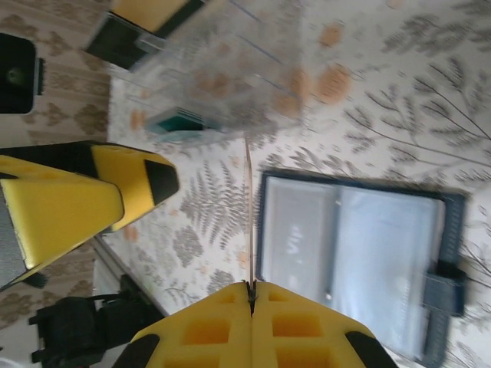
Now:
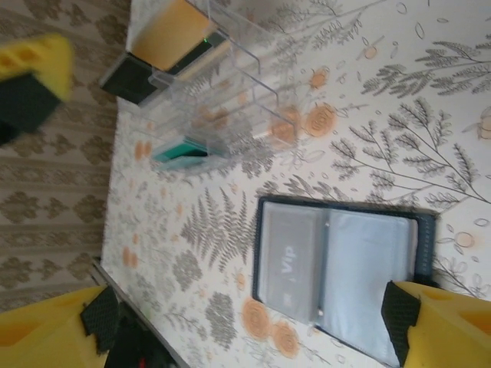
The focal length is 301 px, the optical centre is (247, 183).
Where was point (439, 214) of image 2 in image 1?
[471, 194]
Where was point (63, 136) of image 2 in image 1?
[55, 105]
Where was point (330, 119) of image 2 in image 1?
[343, 83]
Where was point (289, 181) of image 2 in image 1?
[296, 154]
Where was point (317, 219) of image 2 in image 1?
[326, 197]
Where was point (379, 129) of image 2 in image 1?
[402, 94]
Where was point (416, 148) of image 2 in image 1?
[447, 116]
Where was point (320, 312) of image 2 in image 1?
[328, 296]
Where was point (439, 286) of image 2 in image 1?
[465, 275]
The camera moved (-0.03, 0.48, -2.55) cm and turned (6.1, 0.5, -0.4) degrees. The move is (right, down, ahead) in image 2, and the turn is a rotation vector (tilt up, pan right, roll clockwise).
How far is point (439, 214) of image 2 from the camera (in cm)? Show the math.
In image 1: (471, 194)
Lens distortion: small
With the camera's turn undone = (471, 194) rotated by (-6.1, -0.5, 0.4) degrees = (469, 228)
Disparity in x = 469 - 439 = 30 px
Pixels from centre = 469 - 247 = 222 px
Depth = (focal length * move right - pixels from centre * move ahead) / disparity = (301 * (-0.03) - 222 * (-2.55)) / 30 = (-9.03 - (-566.1)) / 30 = 557.07 / 30 = 18.6 cm
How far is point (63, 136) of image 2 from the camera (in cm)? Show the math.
In image 1: (55, 105)
Lens distortion: small
With the camera's turn undone = (55, 105) rotated by (-6.1, -0.5, 0.4) degrees = (56, 137)
Disparity in x = 56 - 63 = -7 px, too small to triangulate
Estimated depth ~ 65.8 cm
